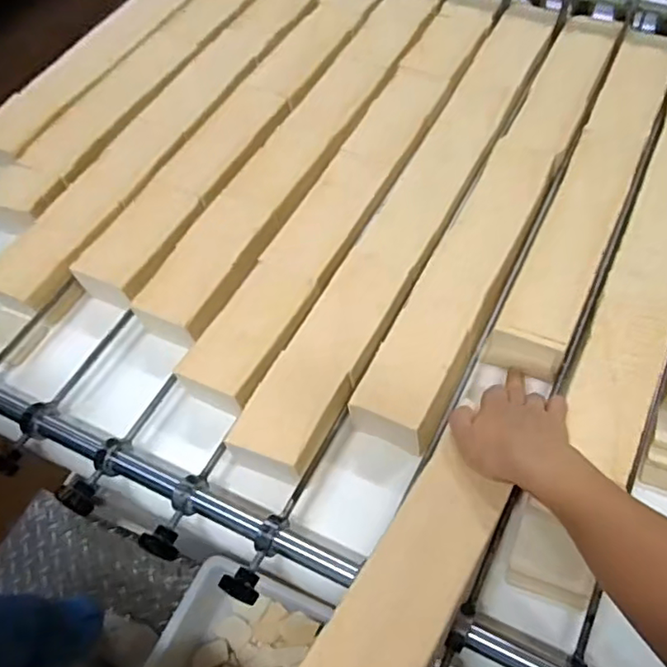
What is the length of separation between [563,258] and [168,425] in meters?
0.463

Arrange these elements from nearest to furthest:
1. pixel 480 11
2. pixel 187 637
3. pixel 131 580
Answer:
1. pixel 480 11
2. pixel 187 637
3. pixel 131 580

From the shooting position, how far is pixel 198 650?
1147 mm

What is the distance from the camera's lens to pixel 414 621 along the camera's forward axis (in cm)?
40.5

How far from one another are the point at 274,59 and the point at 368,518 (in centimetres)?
67.5

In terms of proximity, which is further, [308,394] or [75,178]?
[75,178]

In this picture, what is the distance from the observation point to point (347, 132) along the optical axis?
82.2cm

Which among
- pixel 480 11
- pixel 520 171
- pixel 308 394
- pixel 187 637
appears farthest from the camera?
pixel 187 637

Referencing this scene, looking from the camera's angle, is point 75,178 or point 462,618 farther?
point 75,178

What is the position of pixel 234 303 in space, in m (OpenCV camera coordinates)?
(-0.104, -0.026, 0.684)

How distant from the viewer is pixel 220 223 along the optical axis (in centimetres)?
75.8

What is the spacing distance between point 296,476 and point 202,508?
94 mm

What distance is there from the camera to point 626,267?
63.3 centimetres

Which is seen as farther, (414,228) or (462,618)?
(414,228)

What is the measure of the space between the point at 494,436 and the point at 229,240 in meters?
0.407

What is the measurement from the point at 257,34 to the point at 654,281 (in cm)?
67.7

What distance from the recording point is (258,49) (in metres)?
0.954

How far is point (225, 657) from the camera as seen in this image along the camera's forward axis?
113.0 centimetres

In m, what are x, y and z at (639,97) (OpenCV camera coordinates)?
(0.391, -0.290, 0.782)

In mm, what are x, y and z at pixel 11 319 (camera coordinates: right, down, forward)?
(-390, -8, 794)

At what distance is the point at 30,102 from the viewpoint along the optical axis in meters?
0.934

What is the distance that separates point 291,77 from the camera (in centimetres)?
89.8

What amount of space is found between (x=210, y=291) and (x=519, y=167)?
395 millimetres
